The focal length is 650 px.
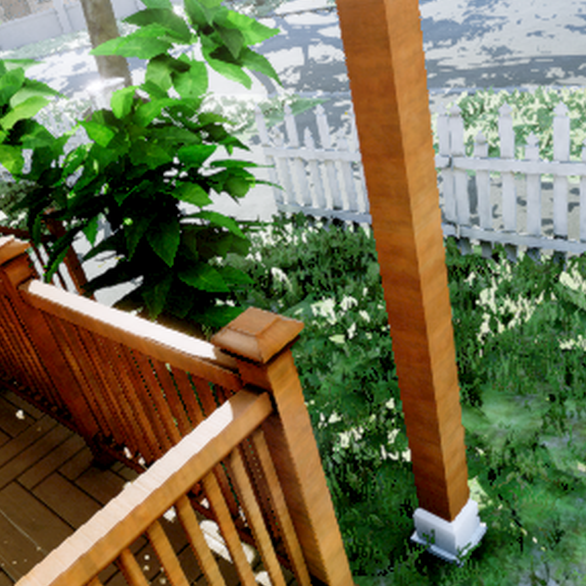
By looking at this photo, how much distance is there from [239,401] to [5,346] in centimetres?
194

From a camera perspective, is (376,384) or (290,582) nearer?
(290,582)

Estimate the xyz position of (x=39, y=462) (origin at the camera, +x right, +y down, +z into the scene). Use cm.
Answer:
(-118, 79, 292)

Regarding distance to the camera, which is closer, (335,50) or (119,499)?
(119,499)

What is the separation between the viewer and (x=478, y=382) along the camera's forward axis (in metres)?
3.91

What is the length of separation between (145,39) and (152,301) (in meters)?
1.80

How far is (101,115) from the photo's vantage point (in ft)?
12.0

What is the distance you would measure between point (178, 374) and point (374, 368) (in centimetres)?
259

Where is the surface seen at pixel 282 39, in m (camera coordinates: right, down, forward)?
(-0.32, -6.12, 16.30)

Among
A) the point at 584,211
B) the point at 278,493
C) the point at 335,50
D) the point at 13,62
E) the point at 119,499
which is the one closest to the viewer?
the point at 119,499

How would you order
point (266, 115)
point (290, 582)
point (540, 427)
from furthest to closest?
1. point (266, 115)
2. point (540, 427)
3. point (290, 582)

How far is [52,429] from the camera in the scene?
3.11m

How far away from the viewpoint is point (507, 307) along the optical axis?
4456 mm

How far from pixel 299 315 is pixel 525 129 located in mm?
4187

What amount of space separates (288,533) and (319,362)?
2.72m

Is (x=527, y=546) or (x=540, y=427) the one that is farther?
(x=540, y=427)

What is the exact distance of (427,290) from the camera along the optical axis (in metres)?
2.30

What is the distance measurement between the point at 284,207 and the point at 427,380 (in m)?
4.29

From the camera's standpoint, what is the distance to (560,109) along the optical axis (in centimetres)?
439

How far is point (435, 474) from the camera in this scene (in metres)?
2.75

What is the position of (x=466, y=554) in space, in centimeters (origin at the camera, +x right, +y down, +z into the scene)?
(75, 114, 285)

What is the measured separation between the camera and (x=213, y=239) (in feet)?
12.9

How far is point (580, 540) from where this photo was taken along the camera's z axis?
293 cm
